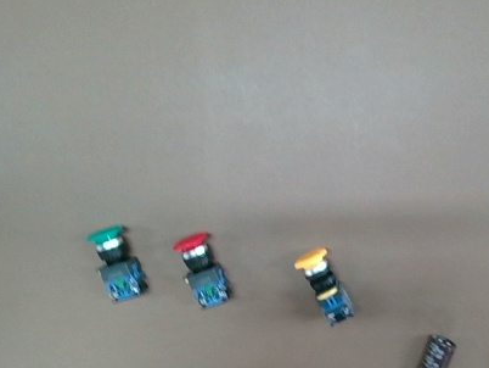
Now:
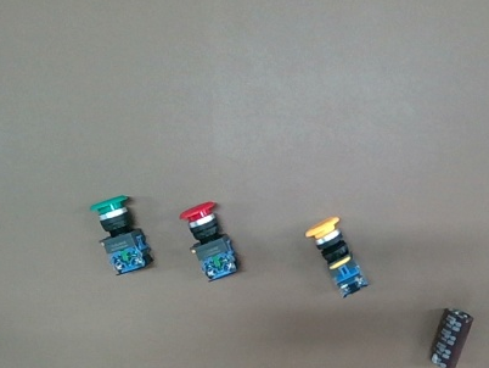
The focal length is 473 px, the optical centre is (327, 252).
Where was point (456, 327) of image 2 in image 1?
[439, 354]
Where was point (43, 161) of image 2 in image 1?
[41, 191]
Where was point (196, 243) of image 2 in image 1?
[189, 272]
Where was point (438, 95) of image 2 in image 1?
[425, 132]
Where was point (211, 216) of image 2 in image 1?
[203, 247]
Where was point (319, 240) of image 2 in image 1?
[307, 272]
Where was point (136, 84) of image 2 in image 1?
[131, 118]
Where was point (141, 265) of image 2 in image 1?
[136, 293]
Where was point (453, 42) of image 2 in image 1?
[439, 80]
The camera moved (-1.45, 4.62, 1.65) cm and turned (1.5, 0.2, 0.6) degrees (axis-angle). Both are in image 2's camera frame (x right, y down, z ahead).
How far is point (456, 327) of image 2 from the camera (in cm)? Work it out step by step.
Same point in image 1: (439, 354)
Lens distortion: small
Without the rotation = (439, 354) rotated by (-1.5, -0.2, -0.6) degrees = (439, 366)
Parallax in y = 366 − 327 = 39 px
Pixels from centre = 366 − 252 = 114 px
Depth = (focal length × move down − pixels from centre × move ahead) / parallax = (473 × 4.62 − 114 × 1.65) / 39 = (2185.26 − 188.1) / 39 = 1997.16 / 39 = 51.2 cm
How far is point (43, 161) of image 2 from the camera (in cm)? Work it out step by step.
Same point in image 1: (41, 191)
Lens distortion: small
Without the rotation = (41, 191) rotated by (-1.5, -0.2, -0.6) degrees = (39, 206)
Parallax in y = 206 − 161 = 45 px
Pixels from centre = 206 − 252 = -46 px
Depth = (focal length × move down − pixels from centre × move ahead) / parallax = (473 × 4.62 − (-46) × 1.65) / 45 = (2185.26 − (-75.9)) / 45 = 2261.16 / 45 = 50.2 cm
